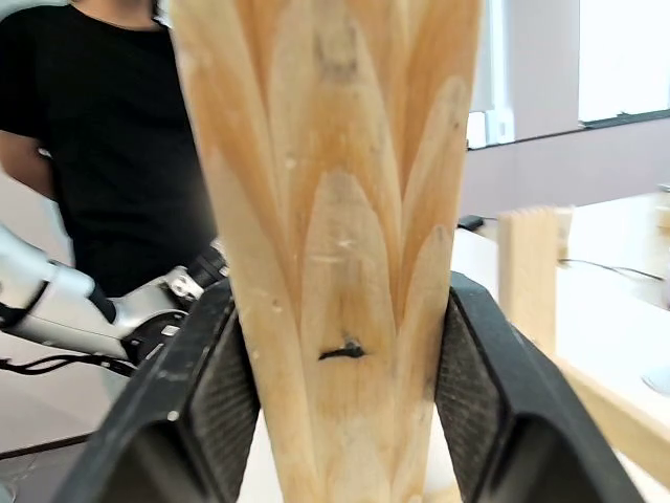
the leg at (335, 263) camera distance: 0.059 metres
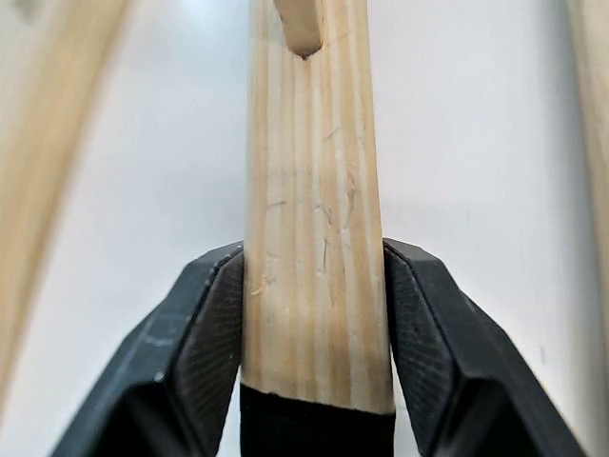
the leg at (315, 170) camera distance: 0.087 metres
